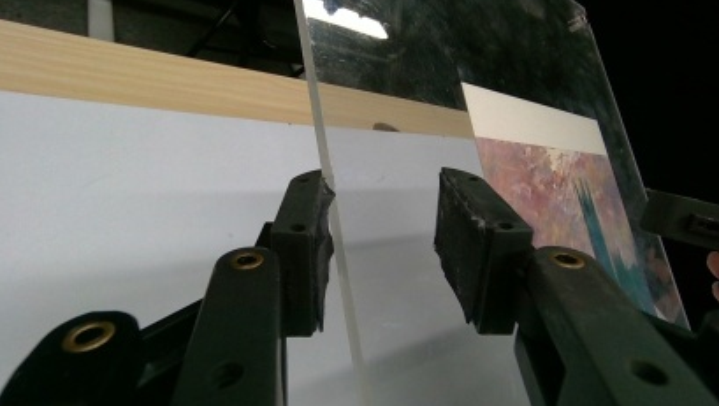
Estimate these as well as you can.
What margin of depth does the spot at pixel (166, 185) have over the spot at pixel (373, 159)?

112 millimeters

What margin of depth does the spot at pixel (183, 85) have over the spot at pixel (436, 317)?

219 millimeters

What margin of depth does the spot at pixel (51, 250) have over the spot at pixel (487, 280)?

97 millimeters

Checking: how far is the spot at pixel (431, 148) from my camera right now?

138 millimeters

